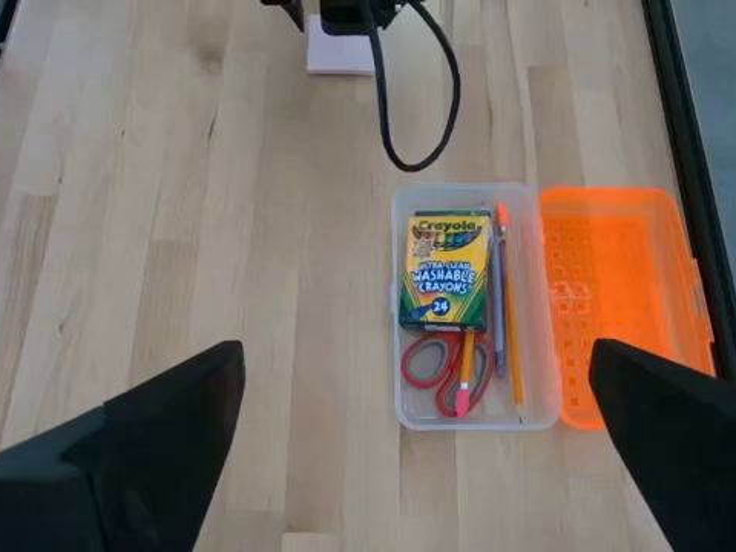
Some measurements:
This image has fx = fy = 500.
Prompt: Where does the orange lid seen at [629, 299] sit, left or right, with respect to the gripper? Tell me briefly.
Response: Right, that's it.

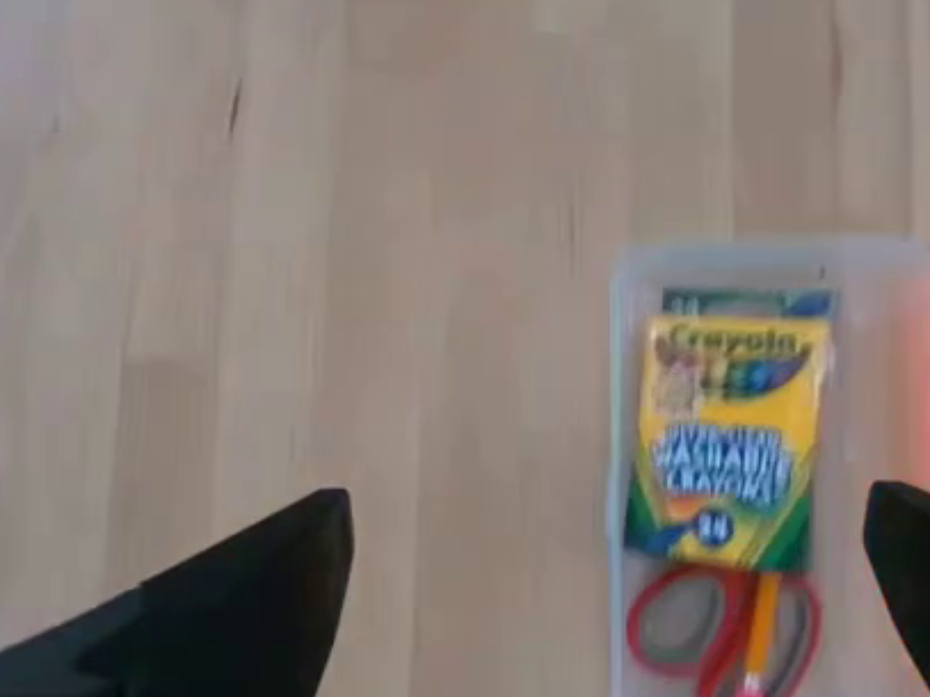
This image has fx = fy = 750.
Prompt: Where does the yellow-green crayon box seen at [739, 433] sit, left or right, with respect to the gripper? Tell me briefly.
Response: Right, that's it.

